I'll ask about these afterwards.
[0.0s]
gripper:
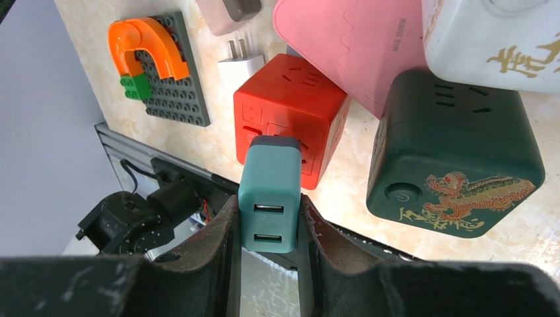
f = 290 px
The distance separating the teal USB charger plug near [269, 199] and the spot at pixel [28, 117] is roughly 0.596 metres.
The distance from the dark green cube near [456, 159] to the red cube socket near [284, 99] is 0.088 metres.
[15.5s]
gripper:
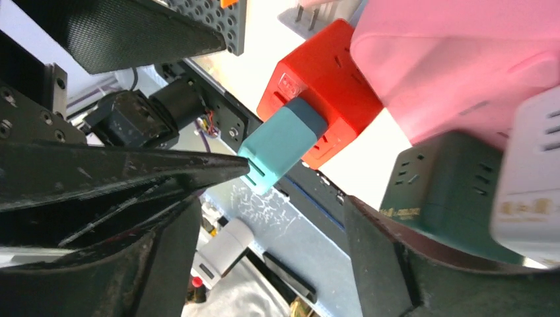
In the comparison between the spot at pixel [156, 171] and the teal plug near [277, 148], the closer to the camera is the spot at pixel [156, 171].
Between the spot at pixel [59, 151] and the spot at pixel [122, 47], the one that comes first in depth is the spot at pixel [59, 151].
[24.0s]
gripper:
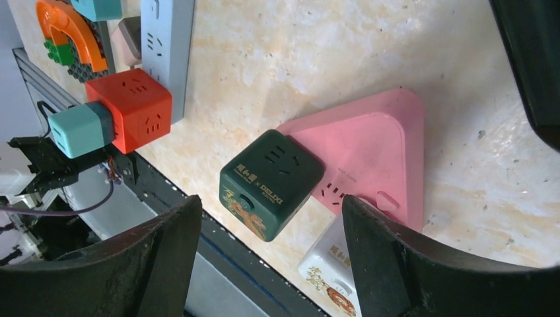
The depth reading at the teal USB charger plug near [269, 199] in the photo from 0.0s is 0.117 metres.
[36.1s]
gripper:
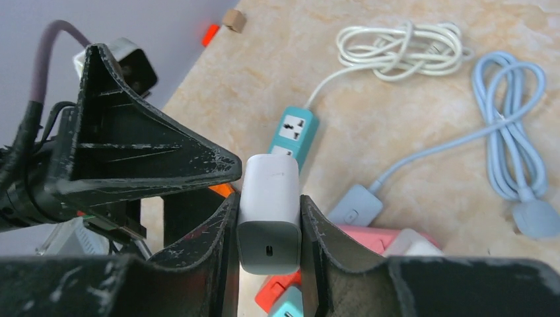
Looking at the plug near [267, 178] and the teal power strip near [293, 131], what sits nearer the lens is the plug.
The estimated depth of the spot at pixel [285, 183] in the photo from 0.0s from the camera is 0.117 metres.
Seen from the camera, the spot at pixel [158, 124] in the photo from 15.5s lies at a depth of 0.359 metres.
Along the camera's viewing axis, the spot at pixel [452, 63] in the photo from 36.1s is 0.336 metres out.
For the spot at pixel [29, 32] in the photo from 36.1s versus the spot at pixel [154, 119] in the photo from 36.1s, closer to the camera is the spot at pixel [154, 119] in the photo from 36.1s.
